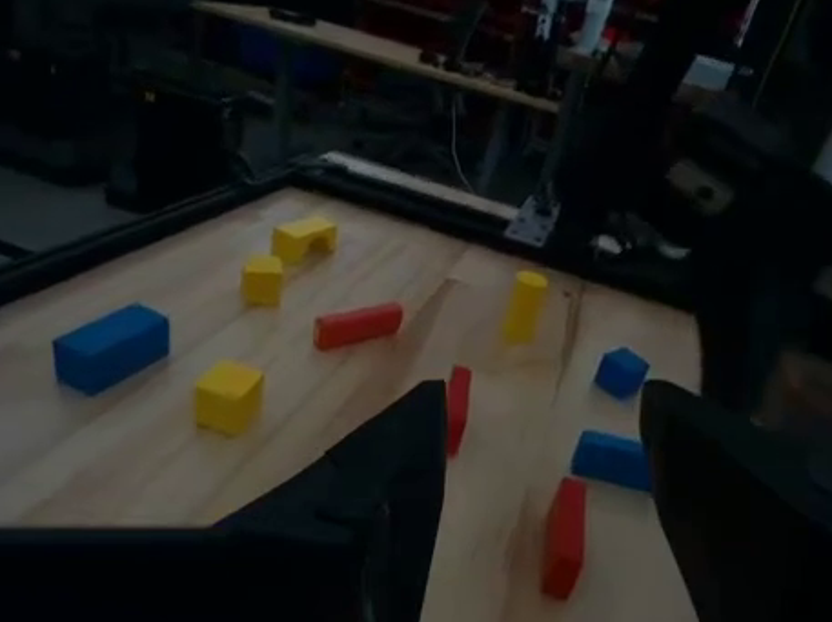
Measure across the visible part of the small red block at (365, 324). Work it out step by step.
Real span ≈ 7.4 cm
Edges: (315, 334), (401, 317)
Apparent span = √((401 - 315)² + (334 - 317)²) = 88 px
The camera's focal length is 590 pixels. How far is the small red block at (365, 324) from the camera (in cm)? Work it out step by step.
Depth = focal length · real span / apparent span = 590 · 7.4 / 88 = 49.6 cm
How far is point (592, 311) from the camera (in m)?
0.638
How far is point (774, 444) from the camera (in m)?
0.078
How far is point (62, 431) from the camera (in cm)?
32.9
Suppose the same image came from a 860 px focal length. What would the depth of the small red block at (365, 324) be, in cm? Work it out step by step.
Depth = focal length · real span / apparent span = 860 · 7.4 / 88 = 72.3 cm
